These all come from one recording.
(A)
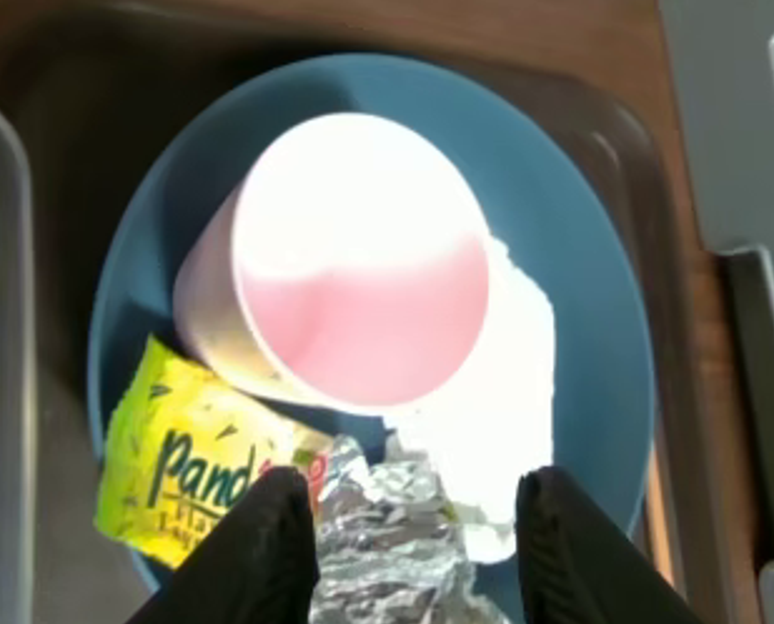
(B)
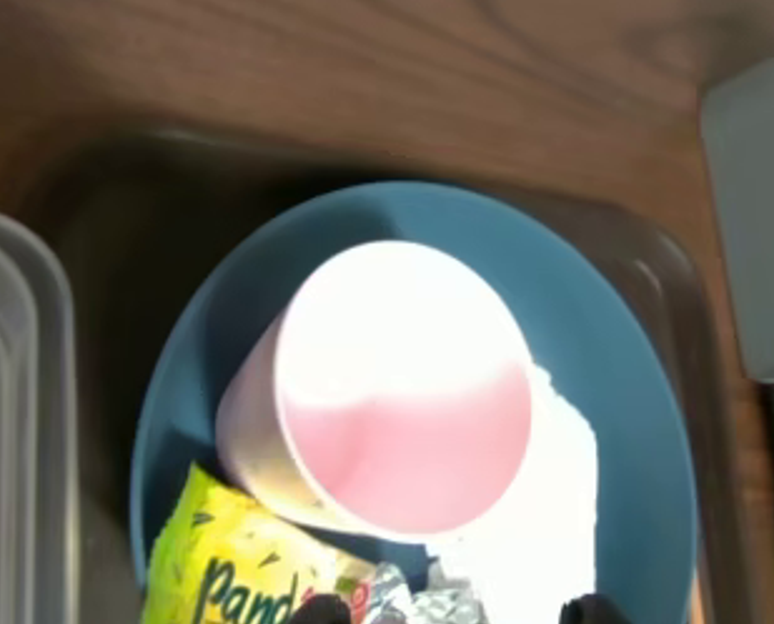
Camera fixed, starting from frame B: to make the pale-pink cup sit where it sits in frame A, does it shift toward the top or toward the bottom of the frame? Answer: toward the top
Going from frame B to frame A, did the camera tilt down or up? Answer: down
